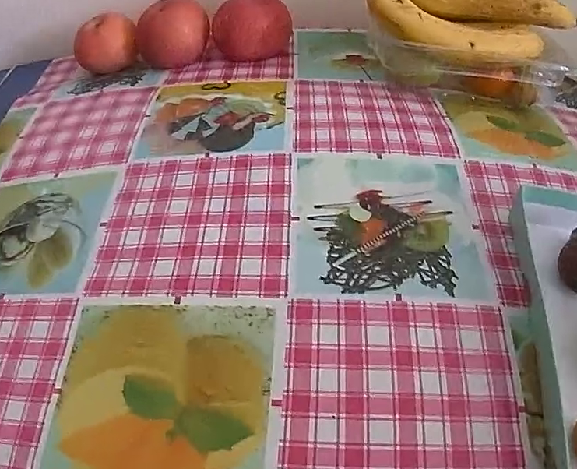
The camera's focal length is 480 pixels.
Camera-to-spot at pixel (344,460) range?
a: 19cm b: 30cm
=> a
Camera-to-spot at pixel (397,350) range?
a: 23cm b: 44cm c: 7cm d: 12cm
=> a
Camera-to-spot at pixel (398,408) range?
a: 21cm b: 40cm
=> a
